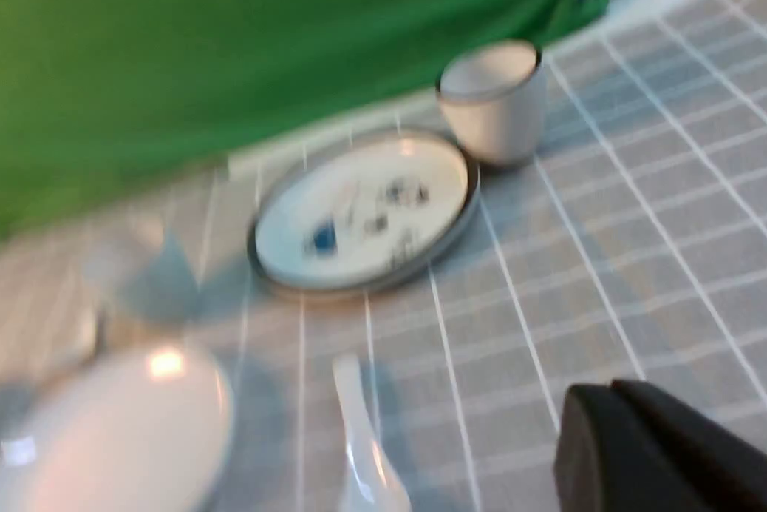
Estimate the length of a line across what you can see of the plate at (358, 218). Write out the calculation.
Real size ≈ 18.4 cm
Edges: (251, 261), (478, 172)
Size in the image = √((478 − 251)² + (261 − 172)²) = 244 px
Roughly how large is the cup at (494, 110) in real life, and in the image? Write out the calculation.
Real size ≈ 9.3 cm
Edges: (484, 46), (503, 165)
Size in the image = √((503 − 484)² + (165 − 46)²) = 121 px
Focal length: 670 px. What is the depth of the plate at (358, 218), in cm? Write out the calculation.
Depth = focal length × real size ÷ size in the image = 670 × 18.4 ÷ 244 = 50.5 cm
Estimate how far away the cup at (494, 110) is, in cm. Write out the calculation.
Depth = focal length × real size ÷ size in the image = 670 × 9.3 ÷ 121 = 51.5 cm
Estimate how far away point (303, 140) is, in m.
0.675
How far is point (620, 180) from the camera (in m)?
0.464
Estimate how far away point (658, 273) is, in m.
0.395
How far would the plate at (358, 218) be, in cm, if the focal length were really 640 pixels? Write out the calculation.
Depth = focal length × real size ÷ size in the image = 640 × 18.4 ÷ 244 = 48.3 cm
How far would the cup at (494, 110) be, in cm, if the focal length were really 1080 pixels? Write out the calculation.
Depth = focal length × real size ÷ size in the image = 1080 × 9.3 ÷ 121 = 83.0 cm
